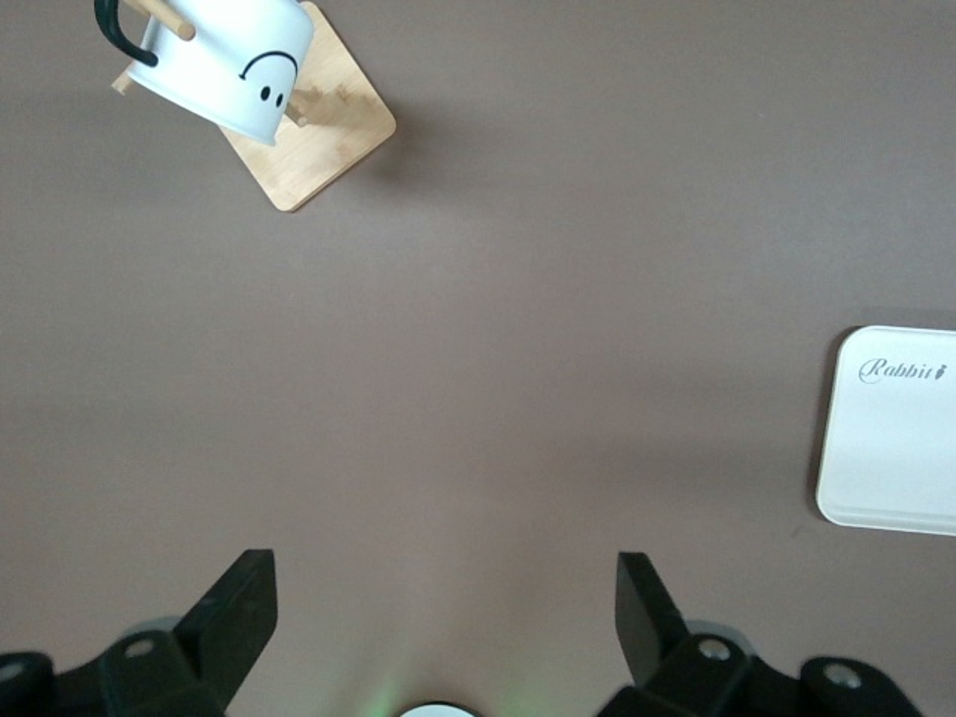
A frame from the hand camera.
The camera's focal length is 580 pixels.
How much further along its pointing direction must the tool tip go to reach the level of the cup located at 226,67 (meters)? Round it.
About 0.19 meters.
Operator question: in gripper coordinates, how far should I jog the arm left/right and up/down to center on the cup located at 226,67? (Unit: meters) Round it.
Left 0.14 meters and up 0.22 meters.
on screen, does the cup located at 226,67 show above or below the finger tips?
Above.
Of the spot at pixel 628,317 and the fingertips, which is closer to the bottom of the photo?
The fingertips.
